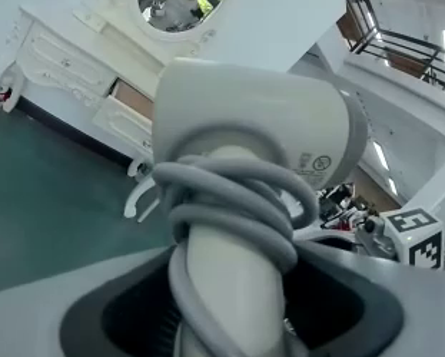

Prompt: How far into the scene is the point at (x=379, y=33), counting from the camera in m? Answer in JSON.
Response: {"estimate_m": 2.79}

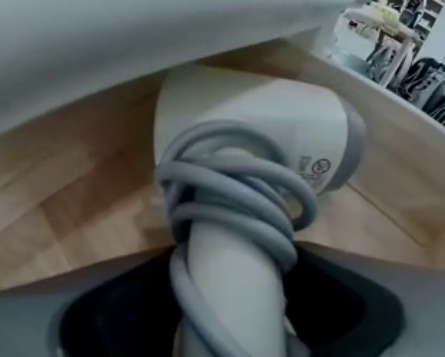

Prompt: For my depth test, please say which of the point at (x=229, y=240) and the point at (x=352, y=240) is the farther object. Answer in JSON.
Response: {"estimate": "point at (x=352, y=240)"}

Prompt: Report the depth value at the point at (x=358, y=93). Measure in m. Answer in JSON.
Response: {"estimate_m": 0.14}

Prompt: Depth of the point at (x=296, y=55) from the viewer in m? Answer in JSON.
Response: {"estimate_m": 0.16}

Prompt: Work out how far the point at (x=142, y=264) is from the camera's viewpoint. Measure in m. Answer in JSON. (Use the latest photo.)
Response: {"estimate_m": 0.07}

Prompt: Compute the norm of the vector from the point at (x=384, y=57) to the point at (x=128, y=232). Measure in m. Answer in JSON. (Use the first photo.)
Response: {"estimate_m": 4.36}

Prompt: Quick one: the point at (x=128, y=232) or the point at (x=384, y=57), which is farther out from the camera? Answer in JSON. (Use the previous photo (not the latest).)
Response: {"estimate": "point at (x=384, y=57)"}

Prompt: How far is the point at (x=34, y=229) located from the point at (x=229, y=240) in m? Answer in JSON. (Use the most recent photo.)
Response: {"estimate_m": 0.13}

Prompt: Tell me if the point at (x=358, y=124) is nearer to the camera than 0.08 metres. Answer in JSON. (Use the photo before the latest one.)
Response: {"estimate": false}

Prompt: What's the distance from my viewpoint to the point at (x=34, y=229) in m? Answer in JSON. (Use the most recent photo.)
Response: {"estimate_m": 0.11}

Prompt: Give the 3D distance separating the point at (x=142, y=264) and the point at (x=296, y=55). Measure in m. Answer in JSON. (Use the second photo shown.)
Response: {"estimate_m": 0.18}

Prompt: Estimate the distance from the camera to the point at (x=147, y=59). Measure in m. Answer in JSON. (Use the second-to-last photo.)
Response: {"estimate_m": 1.07}

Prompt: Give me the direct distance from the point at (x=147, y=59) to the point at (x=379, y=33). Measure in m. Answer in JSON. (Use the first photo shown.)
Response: {"estimate_m": 4.12}

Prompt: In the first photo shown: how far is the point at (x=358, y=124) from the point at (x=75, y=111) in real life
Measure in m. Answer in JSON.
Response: {"estimate_m": 1.58}

